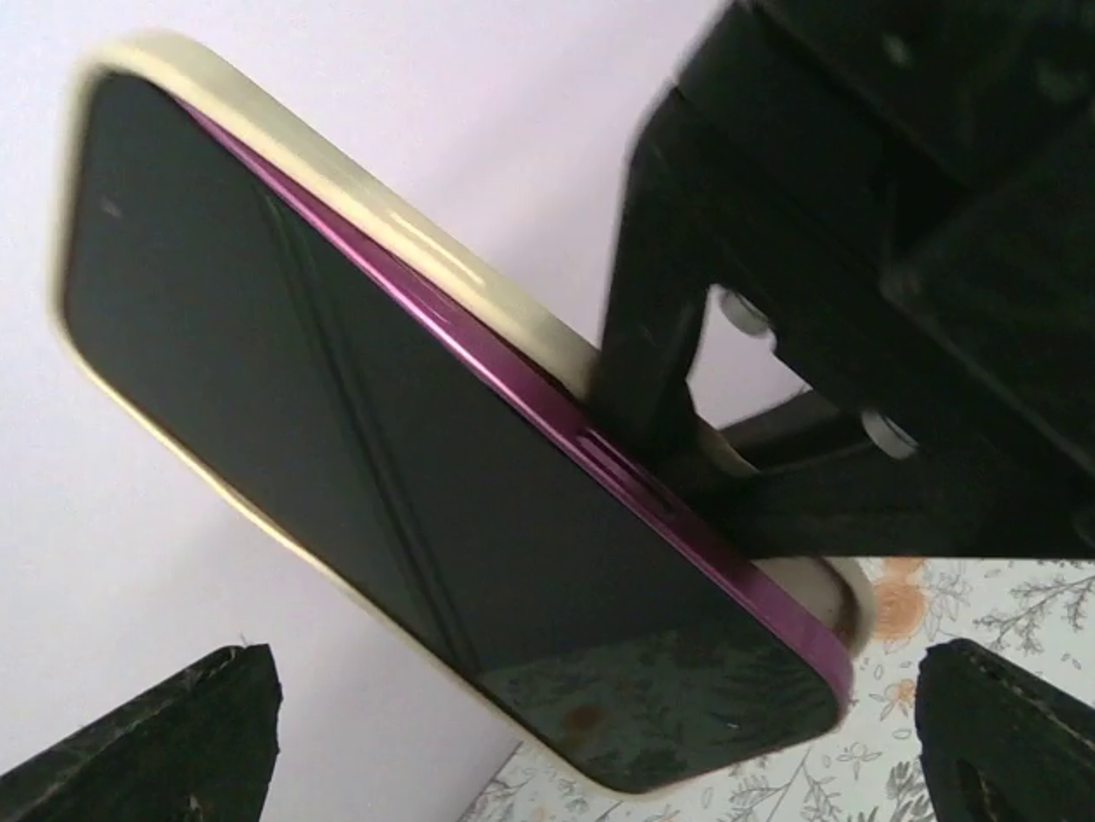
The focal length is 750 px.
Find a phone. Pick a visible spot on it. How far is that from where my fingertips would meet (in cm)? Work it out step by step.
Where the fingertips would meet: pixel (593, 684), depth ≈ 9.5 cm
Phone: pixel (313, 345), depth ≈ 11.7 cm
Forward = object depth − fingertip depth = 11.7 − 9.5 = 2.2 cm
Right of the fingertips ≈ -4.3 cm
Down from the fingertips ≈ -4.5 cm
Distance = √(forward² + right² + down²) = √(2.2² + (-4.3)² + (-4.5)²) = 6.6 cm
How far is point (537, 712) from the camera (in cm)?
14.3
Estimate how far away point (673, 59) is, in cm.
46.6
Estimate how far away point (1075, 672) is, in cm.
36.4
